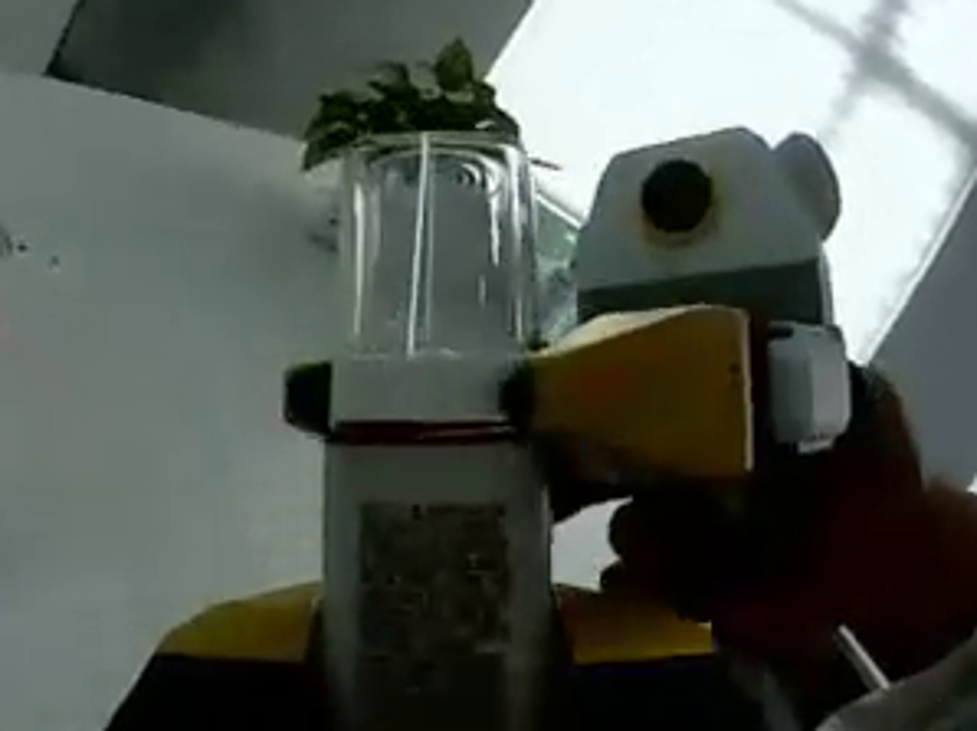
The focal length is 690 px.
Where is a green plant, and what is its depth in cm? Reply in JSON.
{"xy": [414, 106], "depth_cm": 105.9}
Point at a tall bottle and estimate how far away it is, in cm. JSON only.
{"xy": [431, 722], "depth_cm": 8.0}
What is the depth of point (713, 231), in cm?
18.2
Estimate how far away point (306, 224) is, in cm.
113.2
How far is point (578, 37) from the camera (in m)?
2.384
